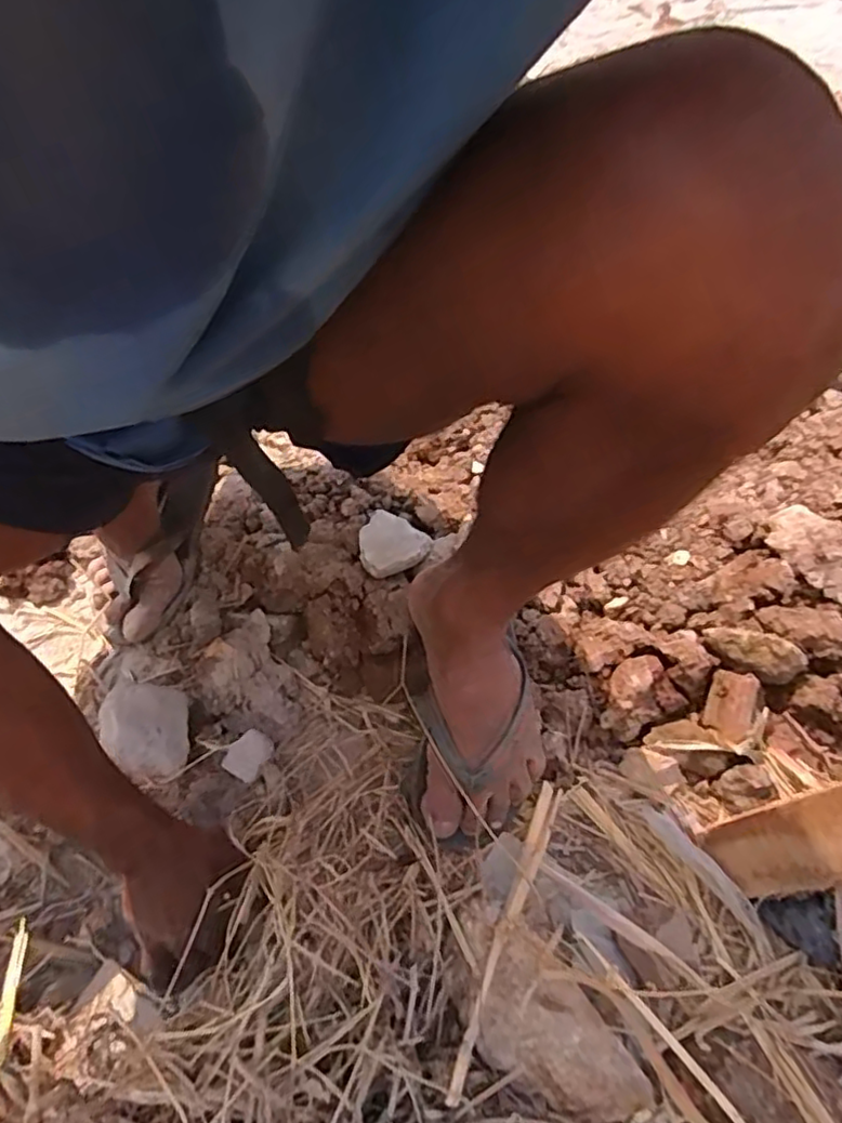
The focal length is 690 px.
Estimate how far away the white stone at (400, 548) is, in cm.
67.0
